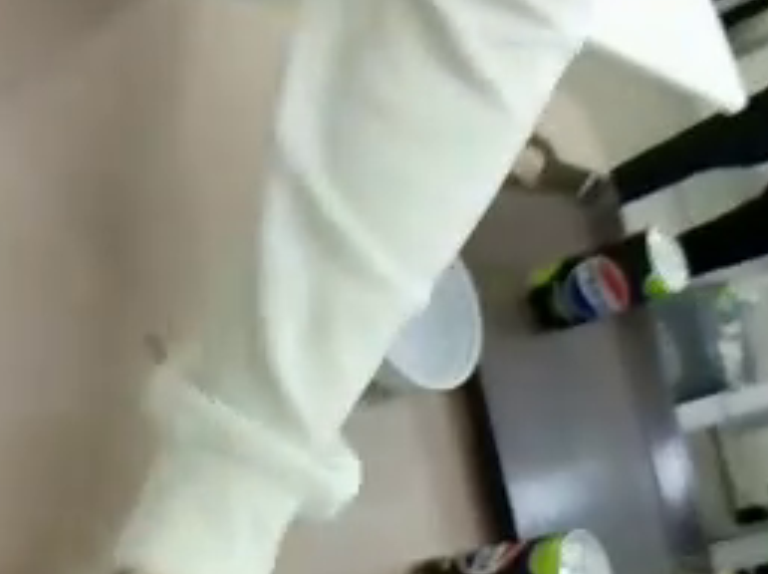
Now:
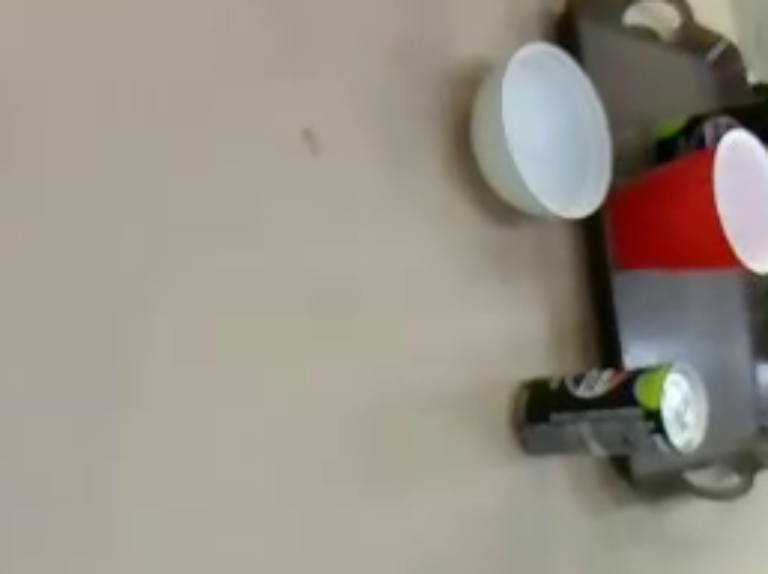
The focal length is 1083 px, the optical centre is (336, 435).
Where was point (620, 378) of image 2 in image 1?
[514, 552]
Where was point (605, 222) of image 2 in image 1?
[482, 386]
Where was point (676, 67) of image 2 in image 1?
[543, 209]
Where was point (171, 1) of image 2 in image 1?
out of view
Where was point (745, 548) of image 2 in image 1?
out of view
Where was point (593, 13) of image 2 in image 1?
hidden
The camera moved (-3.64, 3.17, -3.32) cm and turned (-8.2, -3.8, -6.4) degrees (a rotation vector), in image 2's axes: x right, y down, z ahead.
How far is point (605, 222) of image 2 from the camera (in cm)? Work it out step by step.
In image 1: (482, 386)
Lens distortion: too large to triangulate
Estimated depth: about 86.0 cm
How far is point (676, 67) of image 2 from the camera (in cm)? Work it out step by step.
In image 1: (543, 209)
Lens distortion: too large to triangulate
Estimated depth: about 97.8 cm
